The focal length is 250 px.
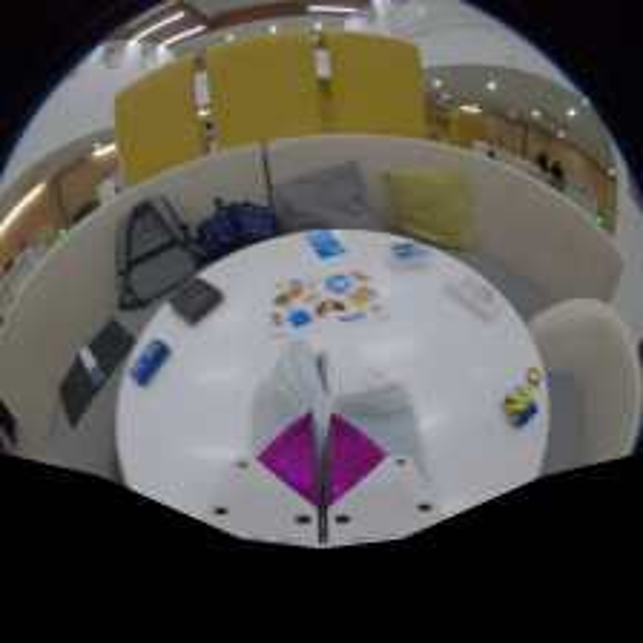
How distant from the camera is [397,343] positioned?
0.402 meters

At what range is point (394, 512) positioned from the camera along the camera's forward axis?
0.211 feet

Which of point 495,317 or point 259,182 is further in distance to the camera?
point 259,182

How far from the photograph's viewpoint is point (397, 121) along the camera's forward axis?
1014mm

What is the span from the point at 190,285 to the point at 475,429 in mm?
615

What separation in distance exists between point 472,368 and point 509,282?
31.74 inches

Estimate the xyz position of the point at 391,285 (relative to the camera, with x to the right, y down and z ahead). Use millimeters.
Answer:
(143, -72, 499)

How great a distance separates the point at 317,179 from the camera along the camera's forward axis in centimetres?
101.8

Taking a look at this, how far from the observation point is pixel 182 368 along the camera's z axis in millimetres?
393

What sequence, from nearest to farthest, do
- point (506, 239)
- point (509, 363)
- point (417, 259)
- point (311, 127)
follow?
1. point (509, 363)
2. point (417, 259)
3. point (506, 239)
4. point (311, 127)

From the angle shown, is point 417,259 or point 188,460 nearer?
point 188,460

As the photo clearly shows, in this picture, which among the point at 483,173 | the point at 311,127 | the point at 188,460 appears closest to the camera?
the point at 188,460

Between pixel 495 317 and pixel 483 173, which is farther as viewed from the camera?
pixel 483 173

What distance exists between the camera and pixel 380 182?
107.2 cm

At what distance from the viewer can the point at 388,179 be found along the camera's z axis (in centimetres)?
102.6

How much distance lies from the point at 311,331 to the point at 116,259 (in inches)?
40.87

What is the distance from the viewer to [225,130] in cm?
90.7

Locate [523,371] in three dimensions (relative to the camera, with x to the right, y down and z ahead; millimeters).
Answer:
(362, 92, 331)

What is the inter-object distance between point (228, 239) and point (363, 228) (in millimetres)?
588

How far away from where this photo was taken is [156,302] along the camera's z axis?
2.944ft

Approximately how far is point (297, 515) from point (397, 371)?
12.81 inches

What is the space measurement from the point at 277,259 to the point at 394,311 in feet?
1.021

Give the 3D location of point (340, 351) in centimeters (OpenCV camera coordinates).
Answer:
(2.9, 4.9, 39.9)
